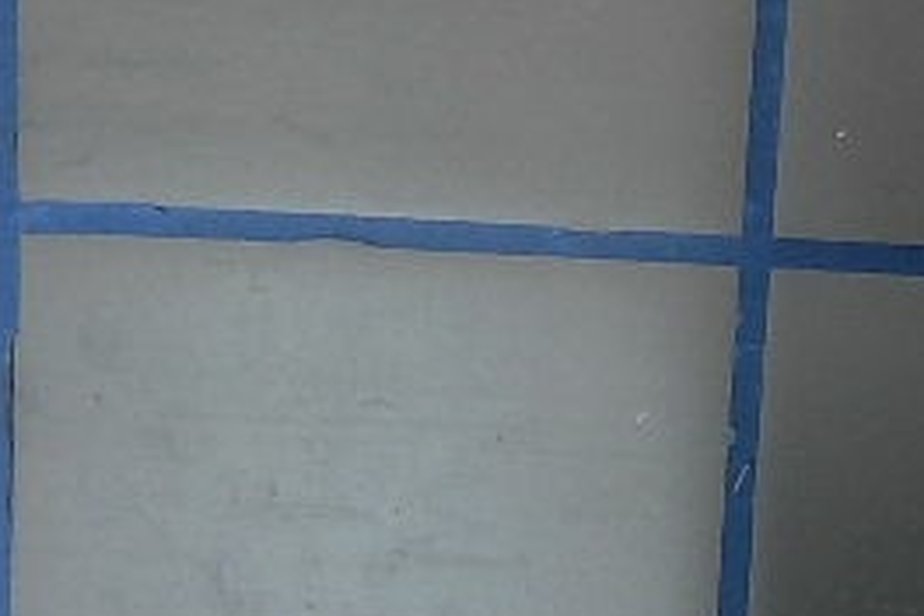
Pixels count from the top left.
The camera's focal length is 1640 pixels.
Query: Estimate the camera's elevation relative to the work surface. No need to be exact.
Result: The camera is at 0.51 meters.
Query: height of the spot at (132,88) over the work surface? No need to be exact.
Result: It's 0.00 meters up.
